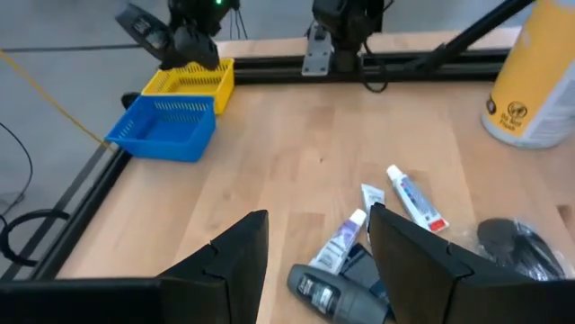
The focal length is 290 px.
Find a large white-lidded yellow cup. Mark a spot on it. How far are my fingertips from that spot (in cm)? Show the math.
Where the fingertips would meet: pixel (316, 216), depth ≈ 11.0 cm
Large white-lidded yellow cup: pixel (530, 81), depth ≈ 35.2 cm
Ahead = object depth − fingertip depth = 35.2 − 11.0 = 24.2 cm
Right of the fingertips ≈ 28.4 cm
Down from the fingertips ≈ -12.1 cm
Total distance = √(ahead² + right² + down²) = √(24.2² + 28.4² + (-12.1)²) = 39.2 cm
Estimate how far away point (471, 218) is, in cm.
35.6
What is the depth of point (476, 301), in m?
0.05
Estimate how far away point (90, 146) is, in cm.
187.2
